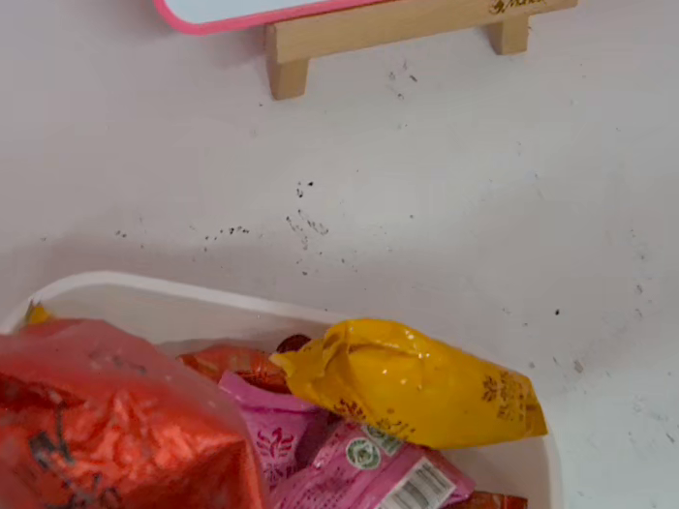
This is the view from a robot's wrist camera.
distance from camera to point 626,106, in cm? ~46.7 centimeters
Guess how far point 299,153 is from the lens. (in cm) ~40.0 centimeters
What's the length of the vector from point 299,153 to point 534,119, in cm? ~15.5 centimeters
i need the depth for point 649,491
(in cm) ~35.9 centimeters
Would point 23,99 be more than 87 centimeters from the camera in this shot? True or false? False
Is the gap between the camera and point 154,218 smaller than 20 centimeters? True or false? False
